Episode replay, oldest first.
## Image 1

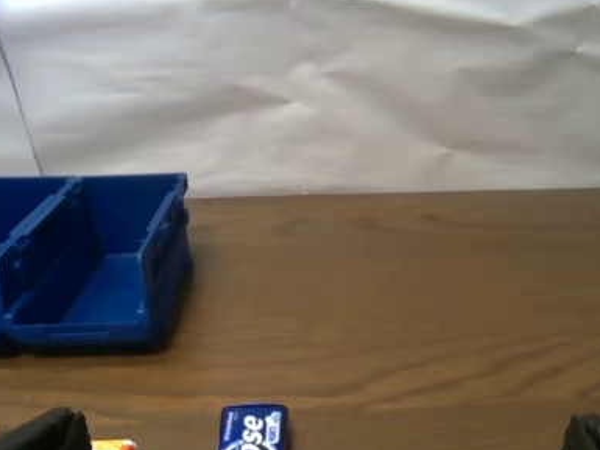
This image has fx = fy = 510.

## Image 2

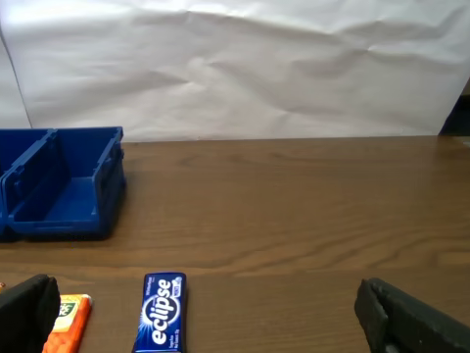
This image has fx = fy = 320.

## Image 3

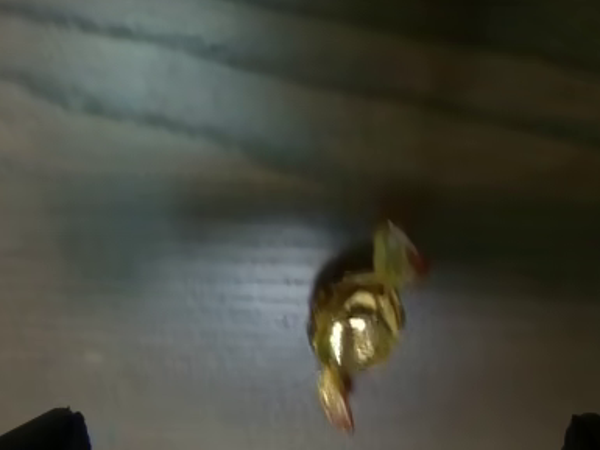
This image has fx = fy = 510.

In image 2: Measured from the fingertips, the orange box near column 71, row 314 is 0.221 m away.
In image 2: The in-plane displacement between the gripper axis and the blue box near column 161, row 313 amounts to 0.043 m left and 0.145 m down.
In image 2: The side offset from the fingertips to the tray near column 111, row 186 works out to 0.128 m left.
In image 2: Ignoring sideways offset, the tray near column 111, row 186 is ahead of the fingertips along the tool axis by 0.267 m.
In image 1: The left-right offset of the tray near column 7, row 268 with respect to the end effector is 0.219 m left.
